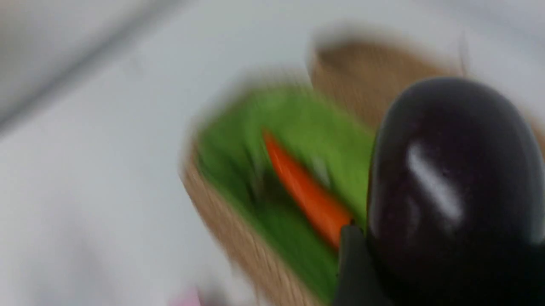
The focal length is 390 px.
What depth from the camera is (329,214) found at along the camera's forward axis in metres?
0.438

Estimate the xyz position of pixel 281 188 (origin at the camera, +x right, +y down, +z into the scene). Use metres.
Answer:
(0.001, 0.035, 0.475)

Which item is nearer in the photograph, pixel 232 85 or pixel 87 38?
pixel 232 85

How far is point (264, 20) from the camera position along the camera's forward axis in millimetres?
763

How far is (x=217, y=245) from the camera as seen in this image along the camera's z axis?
48.7cm

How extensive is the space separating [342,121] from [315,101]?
43 millimetres

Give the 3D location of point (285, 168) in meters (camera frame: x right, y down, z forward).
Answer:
(0.005, 0.010, 0.464)

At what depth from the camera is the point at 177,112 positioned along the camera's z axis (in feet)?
2.117

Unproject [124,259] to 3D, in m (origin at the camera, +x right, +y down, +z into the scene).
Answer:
(-0.201, 0.128, 0.498)

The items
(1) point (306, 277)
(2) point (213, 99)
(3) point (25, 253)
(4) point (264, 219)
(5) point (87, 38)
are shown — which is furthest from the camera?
(5) point (87, 38)

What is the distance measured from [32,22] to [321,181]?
684 mm

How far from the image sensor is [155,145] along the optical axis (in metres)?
0.610

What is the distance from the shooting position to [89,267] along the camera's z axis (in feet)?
1.642

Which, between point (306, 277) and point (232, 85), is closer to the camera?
point (306, 277)

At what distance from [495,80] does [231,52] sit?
17.27 inches

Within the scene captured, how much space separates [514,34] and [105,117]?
2.264 ft

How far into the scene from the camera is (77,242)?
527 millimetres

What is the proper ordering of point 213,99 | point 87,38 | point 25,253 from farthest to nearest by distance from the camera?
point 87,38, point 213,99, point 25,253

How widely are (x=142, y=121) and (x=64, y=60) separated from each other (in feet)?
1.024

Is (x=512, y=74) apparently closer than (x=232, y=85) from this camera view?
Yes

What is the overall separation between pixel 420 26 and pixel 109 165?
56.5 cm

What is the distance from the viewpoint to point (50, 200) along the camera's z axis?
1.902 ft

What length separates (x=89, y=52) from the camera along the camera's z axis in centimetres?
81.3
